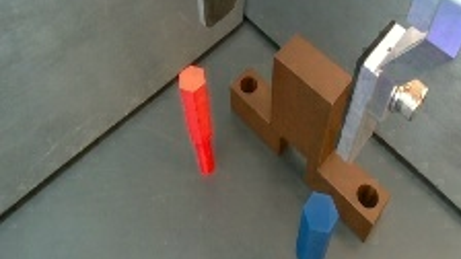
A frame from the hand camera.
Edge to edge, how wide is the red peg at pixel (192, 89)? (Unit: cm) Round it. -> About 2 cm, judging by the image.
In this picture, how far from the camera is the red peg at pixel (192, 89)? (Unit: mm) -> Looks like 253 mm.
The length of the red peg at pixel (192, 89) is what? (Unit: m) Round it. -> Around 0.10 m long.
